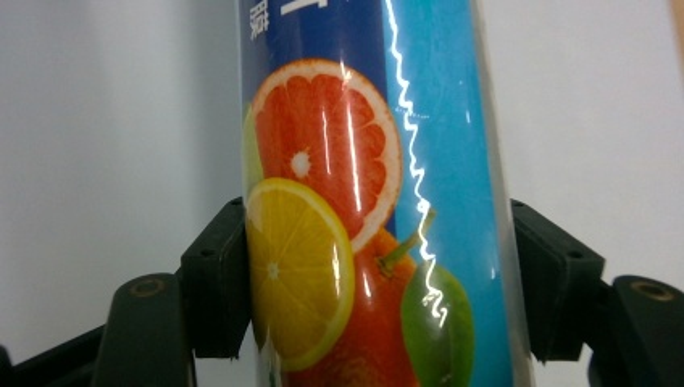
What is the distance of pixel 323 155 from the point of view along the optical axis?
0.218 ft

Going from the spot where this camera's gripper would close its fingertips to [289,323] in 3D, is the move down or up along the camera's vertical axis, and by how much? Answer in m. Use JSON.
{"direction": "down", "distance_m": 0.018}

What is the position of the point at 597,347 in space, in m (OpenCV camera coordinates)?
(0.049, 0.029, 0.066)

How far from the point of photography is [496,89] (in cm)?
21.3

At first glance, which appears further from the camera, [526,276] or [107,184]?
[107,184]

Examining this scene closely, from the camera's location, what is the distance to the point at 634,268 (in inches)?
9.33

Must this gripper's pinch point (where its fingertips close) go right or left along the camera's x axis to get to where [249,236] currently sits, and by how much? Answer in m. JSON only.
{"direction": "left", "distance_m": 0.029}

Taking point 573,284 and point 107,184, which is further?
point 107,184

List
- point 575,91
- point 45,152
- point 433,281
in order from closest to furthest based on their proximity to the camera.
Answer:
point 433,281, point 45,152, point 575,91

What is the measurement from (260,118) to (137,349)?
4.7 cm

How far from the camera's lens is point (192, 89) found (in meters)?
0.16

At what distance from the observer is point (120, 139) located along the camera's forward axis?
14.8 cm

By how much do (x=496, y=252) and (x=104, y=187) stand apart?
0.492 feet

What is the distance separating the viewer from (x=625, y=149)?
0.24 meters

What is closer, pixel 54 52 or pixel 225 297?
pixel 225 297

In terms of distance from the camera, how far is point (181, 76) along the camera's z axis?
15.7 cm

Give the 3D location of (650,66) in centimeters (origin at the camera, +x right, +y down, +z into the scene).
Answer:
(23.1, -9.4, 26.0)

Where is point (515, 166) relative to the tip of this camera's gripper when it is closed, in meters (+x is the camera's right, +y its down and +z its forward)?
(0.097, -0.022, 0.100)

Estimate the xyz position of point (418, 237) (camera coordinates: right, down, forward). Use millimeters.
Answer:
(14, 8, 63)

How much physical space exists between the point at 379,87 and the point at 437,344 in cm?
4.7

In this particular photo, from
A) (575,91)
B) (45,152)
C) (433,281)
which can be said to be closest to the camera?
(433,281)

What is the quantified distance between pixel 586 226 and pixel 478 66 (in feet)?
0.69

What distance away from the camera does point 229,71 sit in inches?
6.47

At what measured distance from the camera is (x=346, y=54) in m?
0.07

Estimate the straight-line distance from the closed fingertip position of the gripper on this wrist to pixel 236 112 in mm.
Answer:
89

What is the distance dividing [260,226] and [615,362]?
0.07m
